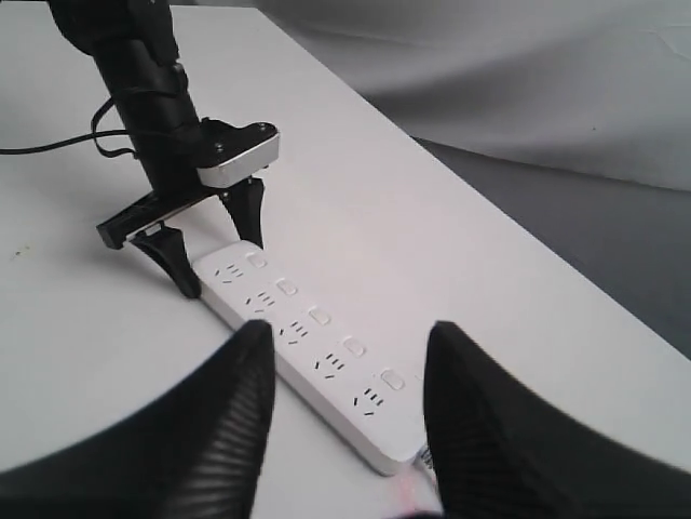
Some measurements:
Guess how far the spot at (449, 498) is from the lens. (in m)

Maybe 0.099 m.

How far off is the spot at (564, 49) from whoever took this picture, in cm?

It's 87.1 cm away.

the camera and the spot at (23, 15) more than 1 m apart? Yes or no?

no

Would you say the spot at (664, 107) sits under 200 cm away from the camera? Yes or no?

yes

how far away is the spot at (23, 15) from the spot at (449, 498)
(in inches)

The distance is about 35.4 in.

